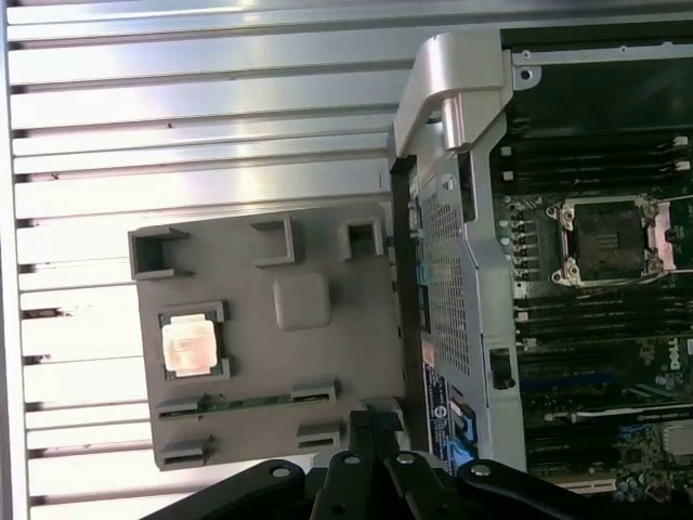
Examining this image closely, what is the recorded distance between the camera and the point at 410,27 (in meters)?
0.386

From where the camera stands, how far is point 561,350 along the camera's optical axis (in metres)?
0.359

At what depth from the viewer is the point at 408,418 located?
0.362m

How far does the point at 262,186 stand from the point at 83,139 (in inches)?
6.46

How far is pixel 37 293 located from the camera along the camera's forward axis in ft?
1.207

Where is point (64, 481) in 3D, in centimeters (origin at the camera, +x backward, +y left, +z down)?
(-36.4, 24.0, 18.5)

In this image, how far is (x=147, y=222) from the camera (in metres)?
0.374

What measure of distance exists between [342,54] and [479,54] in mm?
203

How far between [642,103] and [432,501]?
0.325 meters

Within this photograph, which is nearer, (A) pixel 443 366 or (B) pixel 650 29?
(B) pixel 650 29

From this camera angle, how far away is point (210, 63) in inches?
14.95

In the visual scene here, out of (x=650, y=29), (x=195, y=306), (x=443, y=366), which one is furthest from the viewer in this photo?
(x=195, y=306)

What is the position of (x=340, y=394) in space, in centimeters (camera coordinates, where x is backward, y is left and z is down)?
(-36.5, 0.4, 10.9)

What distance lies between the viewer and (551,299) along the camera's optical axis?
1.183ft

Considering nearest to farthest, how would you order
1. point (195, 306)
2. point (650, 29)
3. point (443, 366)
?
point (650, 29) → point (443, 366) → point (195, 306)

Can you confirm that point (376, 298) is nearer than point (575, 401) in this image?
No

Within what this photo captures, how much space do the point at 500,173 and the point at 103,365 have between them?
37.4cm

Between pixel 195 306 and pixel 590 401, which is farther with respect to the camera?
pixel 195 306

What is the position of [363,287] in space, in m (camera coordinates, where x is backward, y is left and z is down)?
(-0.370, -0.016, 0.018)

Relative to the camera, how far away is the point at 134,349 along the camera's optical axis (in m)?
0.367

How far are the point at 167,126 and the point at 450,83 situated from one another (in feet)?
0.882

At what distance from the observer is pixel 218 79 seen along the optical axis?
37.9cm

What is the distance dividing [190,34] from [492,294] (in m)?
0.351
